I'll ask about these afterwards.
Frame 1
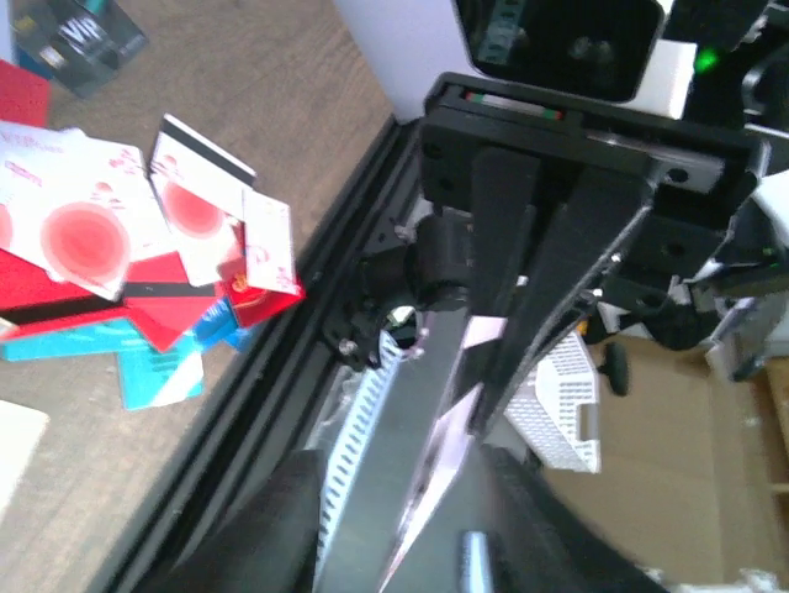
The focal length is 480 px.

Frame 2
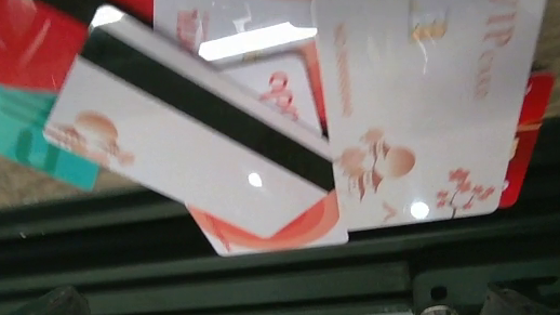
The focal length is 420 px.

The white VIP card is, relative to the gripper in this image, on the right.
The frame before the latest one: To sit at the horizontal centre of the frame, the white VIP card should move right.
